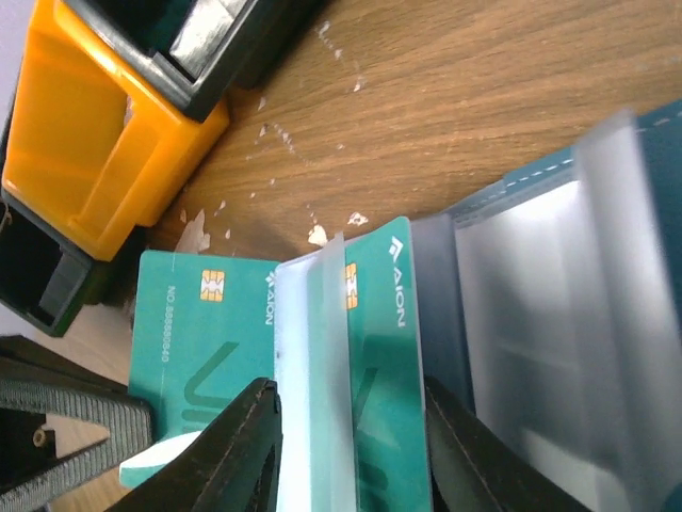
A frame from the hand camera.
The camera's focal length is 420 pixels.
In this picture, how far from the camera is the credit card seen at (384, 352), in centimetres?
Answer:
Approximately 8.8cm.
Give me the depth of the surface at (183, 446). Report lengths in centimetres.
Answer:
Close to 14.6cm.
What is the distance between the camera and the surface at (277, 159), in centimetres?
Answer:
The surface at (277, 159) sits about 17.6cm away.
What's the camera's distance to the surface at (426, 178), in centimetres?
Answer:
About 11.7cm.
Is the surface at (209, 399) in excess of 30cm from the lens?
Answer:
nope
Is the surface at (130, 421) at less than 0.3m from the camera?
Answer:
yep
